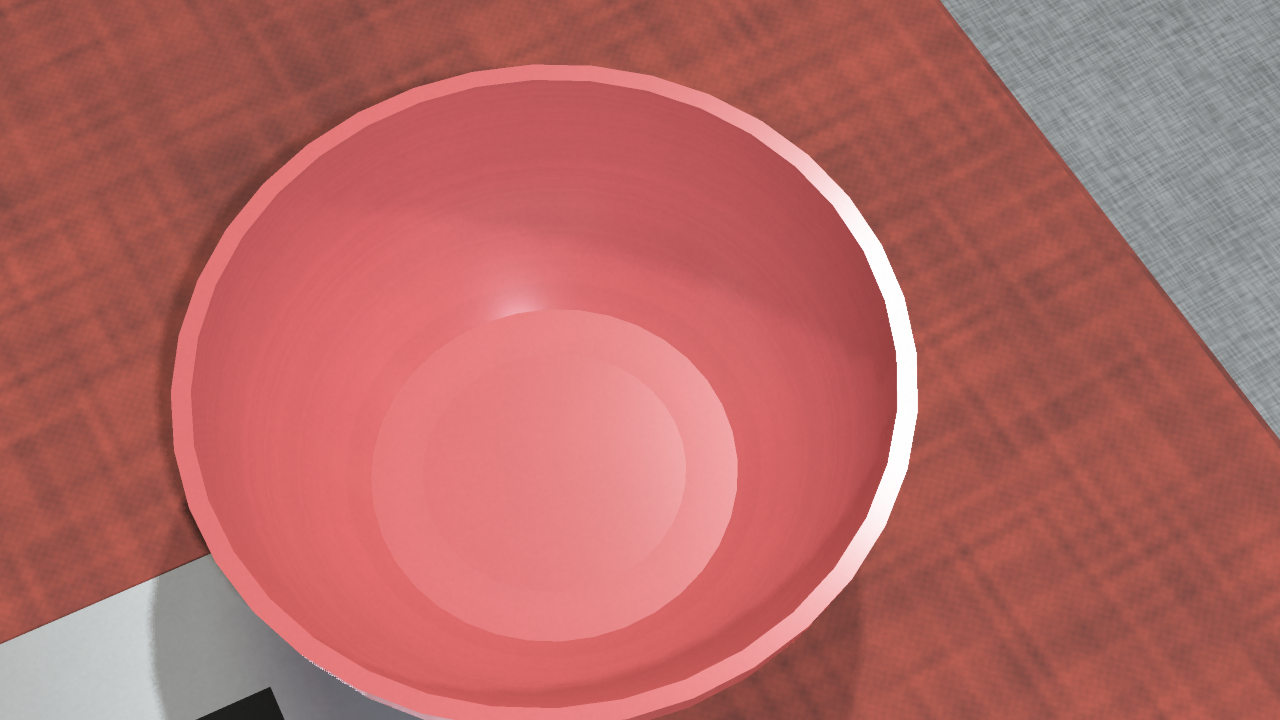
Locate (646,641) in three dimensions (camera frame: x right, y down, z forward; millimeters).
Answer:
(1, 44, 375)

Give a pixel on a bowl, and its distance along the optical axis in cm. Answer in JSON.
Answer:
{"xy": [544, 397], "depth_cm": 39.9}

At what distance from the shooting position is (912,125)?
0.431 m

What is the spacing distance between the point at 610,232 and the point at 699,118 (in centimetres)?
2.8

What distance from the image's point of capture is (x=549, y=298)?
0.407 metres

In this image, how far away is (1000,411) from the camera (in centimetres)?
40.4

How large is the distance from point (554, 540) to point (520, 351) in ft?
0.115

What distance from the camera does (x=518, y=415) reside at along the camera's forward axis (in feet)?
1.305

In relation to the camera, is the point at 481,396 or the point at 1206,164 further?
the point at 1206,164

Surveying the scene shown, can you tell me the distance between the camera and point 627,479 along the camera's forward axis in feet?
1.286

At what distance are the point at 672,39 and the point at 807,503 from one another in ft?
0.341

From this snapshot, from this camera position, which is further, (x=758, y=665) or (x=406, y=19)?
(x=406, y=19)

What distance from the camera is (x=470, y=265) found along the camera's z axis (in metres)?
0.404

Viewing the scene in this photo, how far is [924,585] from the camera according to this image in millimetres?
390

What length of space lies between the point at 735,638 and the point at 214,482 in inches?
3.21

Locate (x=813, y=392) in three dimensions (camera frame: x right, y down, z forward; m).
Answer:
(0.028, 0.005, 0.387)

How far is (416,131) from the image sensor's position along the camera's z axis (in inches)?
15.35

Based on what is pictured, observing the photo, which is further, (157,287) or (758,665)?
(157,287)
